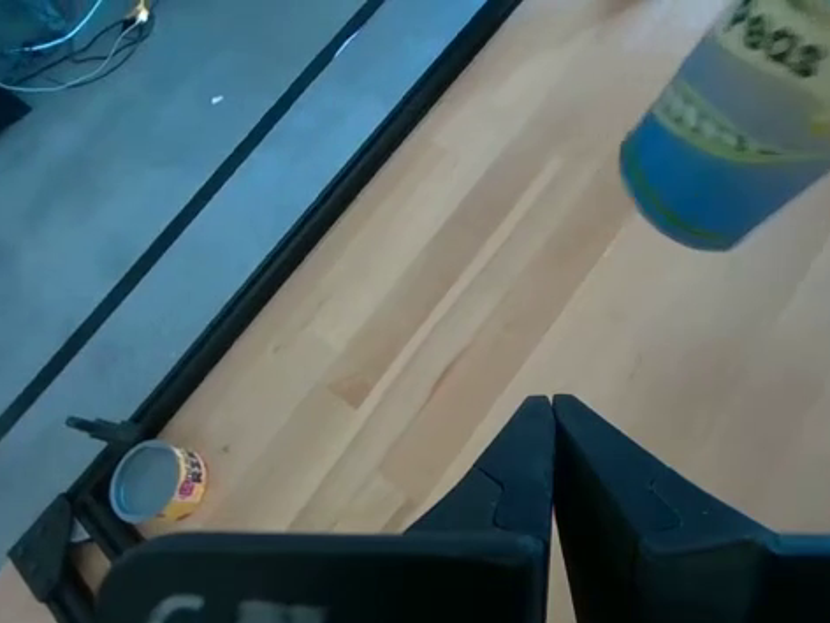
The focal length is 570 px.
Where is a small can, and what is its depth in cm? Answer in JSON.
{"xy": [153, 484], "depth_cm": 45.5}
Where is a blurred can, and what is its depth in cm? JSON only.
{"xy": [778, 106], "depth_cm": 16.8}
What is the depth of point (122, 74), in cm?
221.2
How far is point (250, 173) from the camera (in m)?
1.823
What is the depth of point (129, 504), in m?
0.453
